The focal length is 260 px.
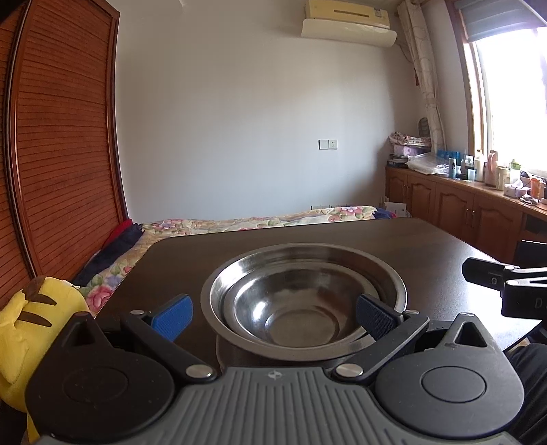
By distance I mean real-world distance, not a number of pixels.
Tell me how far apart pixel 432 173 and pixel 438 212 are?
0.285 metres

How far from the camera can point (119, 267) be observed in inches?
31.96

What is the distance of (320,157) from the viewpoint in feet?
6.955

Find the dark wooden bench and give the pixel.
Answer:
[427,246]

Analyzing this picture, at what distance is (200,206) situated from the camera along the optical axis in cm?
216.9

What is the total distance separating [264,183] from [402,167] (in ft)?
4.015

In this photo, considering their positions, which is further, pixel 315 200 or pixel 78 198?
pixel 315 200

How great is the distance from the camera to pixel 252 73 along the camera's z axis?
1.808 m

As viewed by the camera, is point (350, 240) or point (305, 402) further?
point (350, 240)

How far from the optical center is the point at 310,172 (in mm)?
2161

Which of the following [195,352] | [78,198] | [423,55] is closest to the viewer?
[195,352]

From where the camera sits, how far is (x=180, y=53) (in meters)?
1.661

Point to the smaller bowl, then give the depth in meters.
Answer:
[294,312], 0.248 meters

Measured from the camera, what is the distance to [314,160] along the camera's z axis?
2.124 metres

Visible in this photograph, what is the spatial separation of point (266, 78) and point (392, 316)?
2.210 metres

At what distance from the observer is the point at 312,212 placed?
1532 millimetres

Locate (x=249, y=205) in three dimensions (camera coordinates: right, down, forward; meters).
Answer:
(-0.220, -0.283, 2.210)

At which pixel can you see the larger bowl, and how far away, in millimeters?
[390,277], 208 millimeters

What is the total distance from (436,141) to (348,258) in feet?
6.880

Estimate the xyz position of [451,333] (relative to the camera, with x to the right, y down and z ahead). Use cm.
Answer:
(6.4, 3.5, 7.2)
